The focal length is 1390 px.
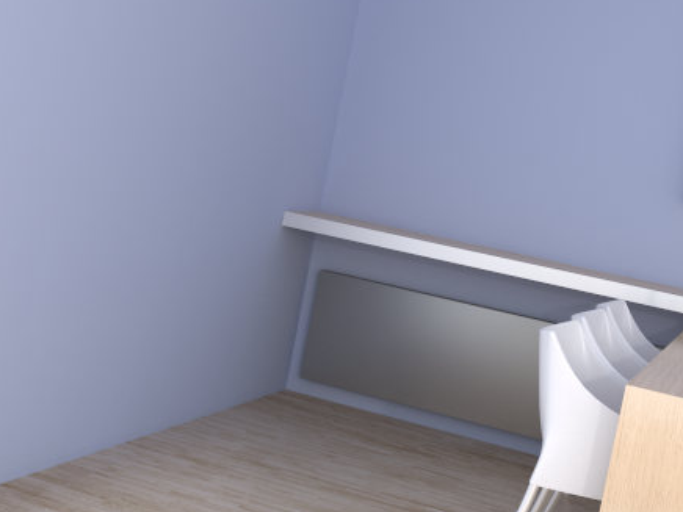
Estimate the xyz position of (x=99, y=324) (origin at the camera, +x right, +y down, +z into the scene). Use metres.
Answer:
(-0.79, 0.23, 4.52)

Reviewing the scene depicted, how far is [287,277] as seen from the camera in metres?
6.15

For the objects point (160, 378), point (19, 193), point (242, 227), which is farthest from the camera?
point (242, 227)

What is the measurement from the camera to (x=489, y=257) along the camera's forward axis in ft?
18.6

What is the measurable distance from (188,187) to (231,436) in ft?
3.32

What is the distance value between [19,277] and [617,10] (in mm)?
3078

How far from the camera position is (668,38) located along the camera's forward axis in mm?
5876

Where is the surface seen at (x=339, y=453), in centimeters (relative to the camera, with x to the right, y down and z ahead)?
(-1, 76, 540)

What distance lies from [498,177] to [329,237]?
82 cm

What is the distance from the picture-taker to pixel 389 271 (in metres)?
6.28

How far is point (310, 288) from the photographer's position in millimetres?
6399

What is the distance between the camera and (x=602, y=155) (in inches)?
235

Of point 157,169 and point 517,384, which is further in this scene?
point 517,384

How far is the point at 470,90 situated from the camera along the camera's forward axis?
6.14m

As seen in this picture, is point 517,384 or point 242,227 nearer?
point 242,227

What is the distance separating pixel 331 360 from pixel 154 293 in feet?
5.20

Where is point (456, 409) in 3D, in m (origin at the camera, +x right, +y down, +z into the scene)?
(0.50, 0.67, 6.12)

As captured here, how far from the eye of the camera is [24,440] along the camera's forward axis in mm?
4213

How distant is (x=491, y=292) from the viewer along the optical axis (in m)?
6.14

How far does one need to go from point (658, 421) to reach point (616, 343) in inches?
47.4

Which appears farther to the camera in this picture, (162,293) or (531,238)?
(531,238)

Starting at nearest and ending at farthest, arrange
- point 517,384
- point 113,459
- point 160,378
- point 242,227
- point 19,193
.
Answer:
point 19,193 < point 113,459 < point 160,378 < point 242,227 < point 517,384

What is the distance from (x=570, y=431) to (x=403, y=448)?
1.91 metres
